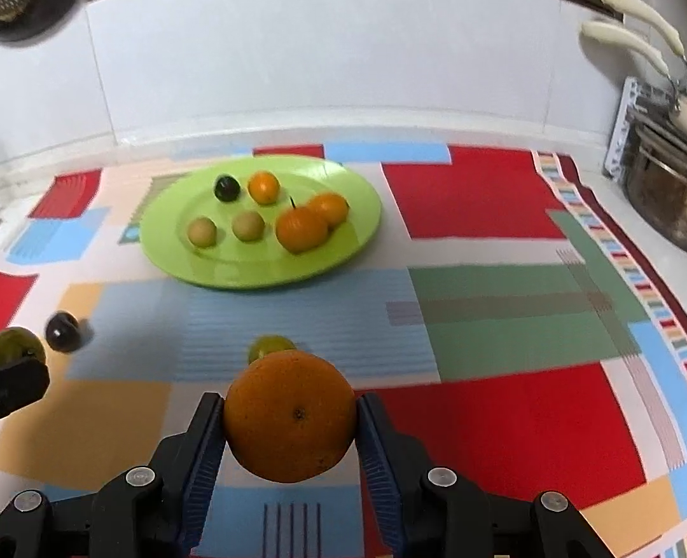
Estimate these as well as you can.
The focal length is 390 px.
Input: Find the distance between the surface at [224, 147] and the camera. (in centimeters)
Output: It's about 44.5cm away.
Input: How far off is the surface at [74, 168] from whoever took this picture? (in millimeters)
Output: Around 427mm.
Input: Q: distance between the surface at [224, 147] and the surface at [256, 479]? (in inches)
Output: About 15.3in.
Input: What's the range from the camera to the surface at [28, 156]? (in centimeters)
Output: Depth: 41.4cm.
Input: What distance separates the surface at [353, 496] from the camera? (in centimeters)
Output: 17.5cm or so.
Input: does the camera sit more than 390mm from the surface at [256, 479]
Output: No
